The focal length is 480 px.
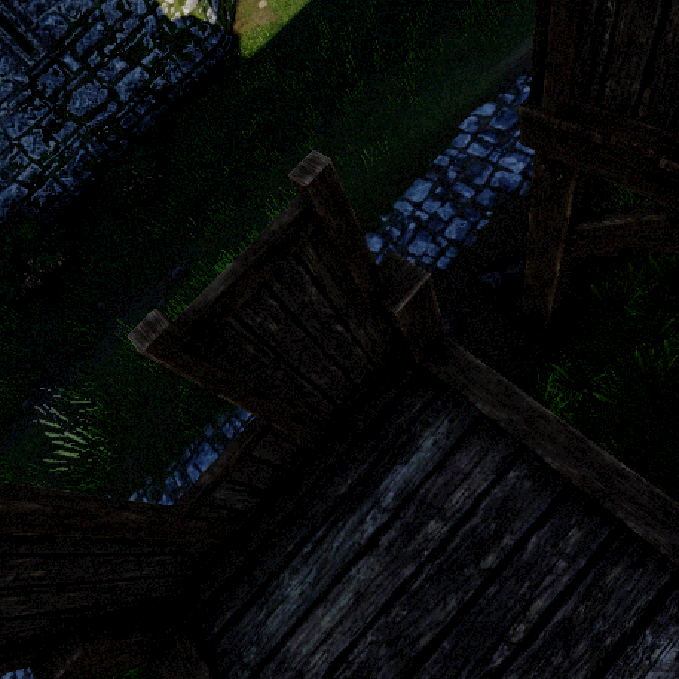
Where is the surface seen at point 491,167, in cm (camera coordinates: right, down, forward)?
(229, -262, 719)

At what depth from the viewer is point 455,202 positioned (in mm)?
7260

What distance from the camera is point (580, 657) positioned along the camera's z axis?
2.97m

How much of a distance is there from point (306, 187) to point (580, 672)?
10.5 ft

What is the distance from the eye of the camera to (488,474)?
3.49 metres

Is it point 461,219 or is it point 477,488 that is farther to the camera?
point 461,219

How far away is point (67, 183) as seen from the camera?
14.3 metres

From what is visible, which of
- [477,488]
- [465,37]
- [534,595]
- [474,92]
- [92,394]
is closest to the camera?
[534,595]

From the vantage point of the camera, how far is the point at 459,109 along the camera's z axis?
8097 mm

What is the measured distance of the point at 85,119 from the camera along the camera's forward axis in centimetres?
1363

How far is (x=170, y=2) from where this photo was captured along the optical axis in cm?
1334

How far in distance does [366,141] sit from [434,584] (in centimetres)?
949

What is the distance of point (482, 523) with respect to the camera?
11.1 ft

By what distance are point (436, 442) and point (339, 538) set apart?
1027mm

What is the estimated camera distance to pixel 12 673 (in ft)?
28.3

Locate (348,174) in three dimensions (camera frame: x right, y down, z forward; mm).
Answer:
(187, -3452, 9813)

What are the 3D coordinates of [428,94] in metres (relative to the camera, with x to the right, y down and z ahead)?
(1.95, -5.38, 10.31)

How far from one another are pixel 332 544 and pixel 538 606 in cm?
142

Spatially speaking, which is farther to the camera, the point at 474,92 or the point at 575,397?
the point at 474,92

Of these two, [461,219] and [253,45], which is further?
[253,45]

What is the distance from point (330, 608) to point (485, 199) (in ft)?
19.1

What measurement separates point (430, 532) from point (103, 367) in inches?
379

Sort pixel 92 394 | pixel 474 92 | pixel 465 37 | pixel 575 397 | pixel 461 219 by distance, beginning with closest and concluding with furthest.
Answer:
pixel 575 397, pixel 461 219, pixel 474 92, pixel 92 394, pixel 465 37
